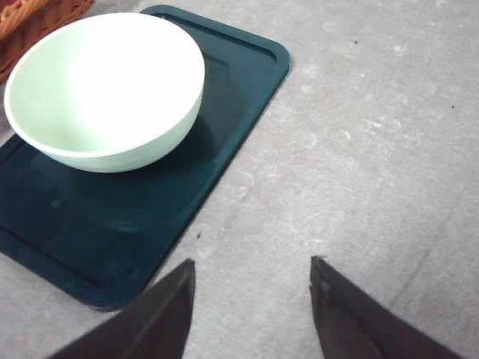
The estimated width of the bowl is 5 in.
In this image, the depth of the bowl is roughly 12 in.
Along the camera's viewing axis, the tray @ column 97, row 234 is 10 in out.
